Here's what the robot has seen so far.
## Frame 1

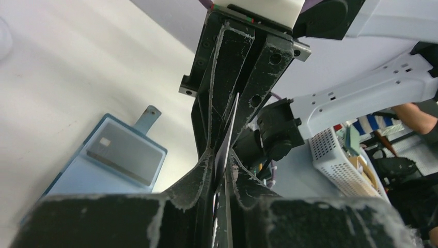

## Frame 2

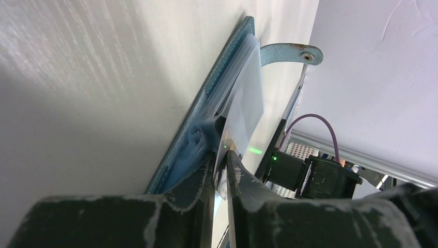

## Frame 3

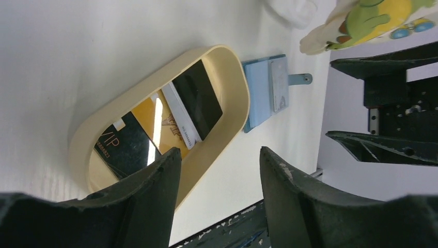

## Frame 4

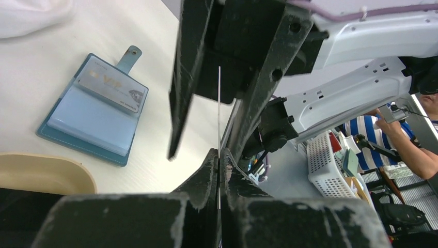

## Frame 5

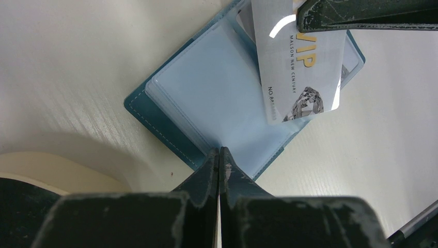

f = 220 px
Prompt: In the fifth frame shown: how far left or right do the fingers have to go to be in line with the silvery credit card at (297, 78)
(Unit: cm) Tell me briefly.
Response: Approximately 5.2 centimetres right.

